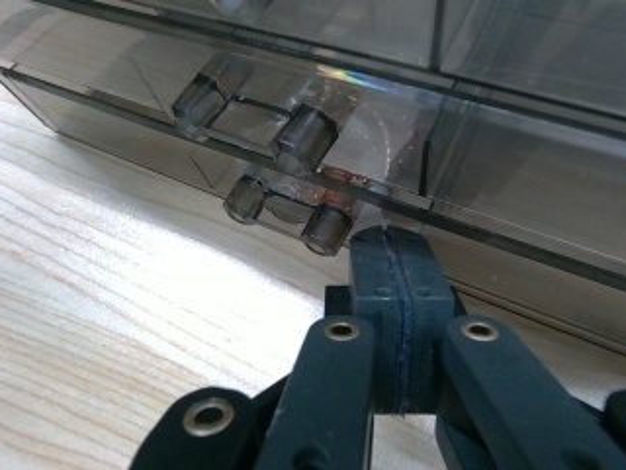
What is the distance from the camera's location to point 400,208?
0.084 metres

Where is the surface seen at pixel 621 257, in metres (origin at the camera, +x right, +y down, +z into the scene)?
(0.056, 0.004, 0.072)

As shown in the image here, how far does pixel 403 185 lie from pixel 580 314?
0.054 metres

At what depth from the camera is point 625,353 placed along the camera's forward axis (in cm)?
10.0

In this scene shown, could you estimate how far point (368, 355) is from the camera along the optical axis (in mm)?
63

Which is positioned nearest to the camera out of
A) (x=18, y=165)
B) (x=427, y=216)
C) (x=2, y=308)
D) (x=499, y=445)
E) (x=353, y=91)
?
(x=499, y=445)

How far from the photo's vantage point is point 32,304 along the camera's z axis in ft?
0.467

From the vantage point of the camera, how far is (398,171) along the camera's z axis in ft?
0.279

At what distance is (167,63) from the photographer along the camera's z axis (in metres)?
0.094

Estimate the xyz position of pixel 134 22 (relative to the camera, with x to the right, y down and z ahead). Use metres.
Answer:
(-0.036, -0.043, 0.088)

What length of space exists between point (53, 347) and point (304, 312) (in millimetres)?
77

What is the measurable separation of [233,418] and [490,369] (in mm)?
36

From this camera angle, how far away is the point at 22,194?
16.6 cm

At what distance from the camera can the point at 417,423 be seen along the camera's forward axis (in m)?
0.099

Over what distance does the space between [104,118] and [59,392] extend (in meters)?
0.082

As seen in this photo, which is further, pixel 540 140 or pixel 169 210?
pixel 169 210

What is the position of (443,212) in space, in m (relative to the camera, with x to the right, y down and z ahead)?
(0.028, -0.005, 0.089)

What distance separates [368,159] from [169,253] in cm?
8.2

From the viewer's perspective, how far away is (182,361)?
4.87 inches

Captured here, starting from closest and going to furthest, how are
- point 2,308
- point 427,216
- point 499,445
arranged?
point 499,445
point 427,216
point 2,308

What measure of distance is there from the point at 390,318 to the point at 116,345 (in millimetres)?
93

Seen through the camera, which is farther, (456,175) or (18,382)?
(18,382)

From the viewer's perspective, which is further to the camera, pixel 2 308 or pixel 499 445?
pixel 2 308
